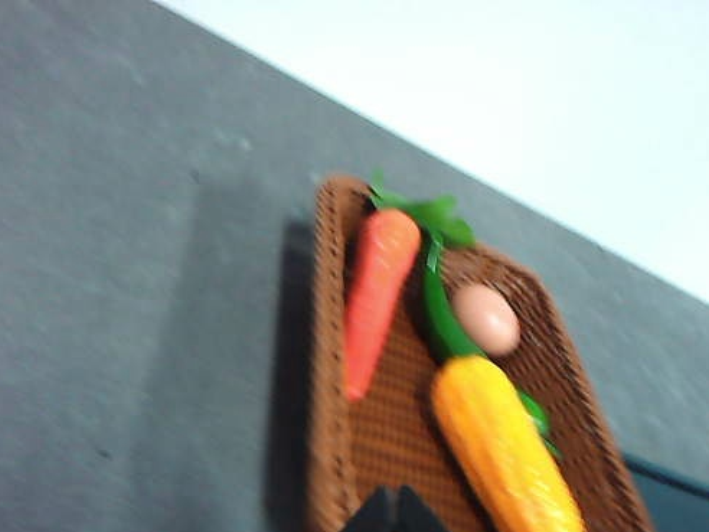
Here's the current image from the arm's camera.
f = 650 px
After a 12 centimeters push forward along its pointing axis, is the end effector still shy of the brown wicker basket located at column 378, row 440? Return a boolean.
true

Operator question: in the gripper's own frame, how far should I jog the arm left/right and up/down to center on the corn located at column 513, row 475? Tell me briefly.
Move 6.1 centimeters to the right and 11.0 centimeters down.

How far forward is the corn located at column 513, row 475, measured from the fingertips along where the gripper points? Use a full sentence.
In the gripper's forward direction, the gap from the tips to the corn located at column 513, row 475 measures 18.9 centimeters.

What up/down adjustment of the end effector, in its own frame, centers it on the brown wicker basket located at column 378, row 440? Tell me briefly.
It's 10.3 centimeters down in the gripper's frame.

